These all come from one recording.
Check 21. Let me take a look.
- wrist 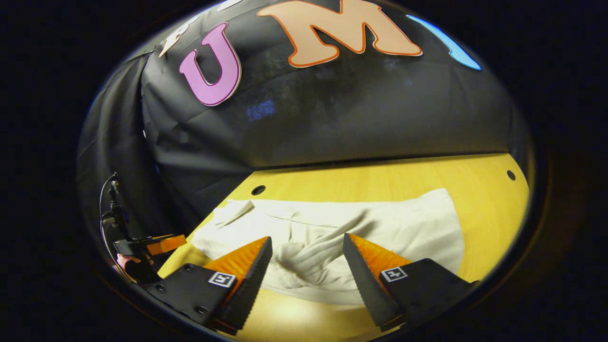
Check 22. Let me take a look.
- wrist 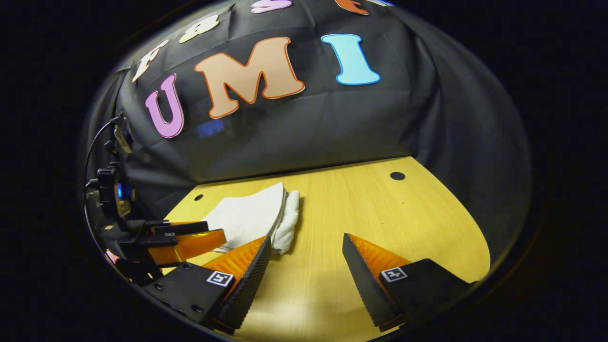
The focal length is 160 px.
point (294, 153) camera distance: 22 inches
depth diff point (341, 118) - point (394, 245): 8 inches
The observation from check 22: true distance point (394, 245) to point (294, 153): 19 inches
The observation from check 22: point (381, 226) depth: 13 inches
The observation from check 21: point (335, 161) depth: 20 inches
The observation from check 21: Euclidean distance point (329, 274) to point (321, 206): 7 inches
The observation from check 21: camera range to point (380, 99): 12 inches
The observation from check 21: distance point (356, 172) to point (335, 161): 4 inches
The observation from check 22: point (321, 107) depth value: 18 inches
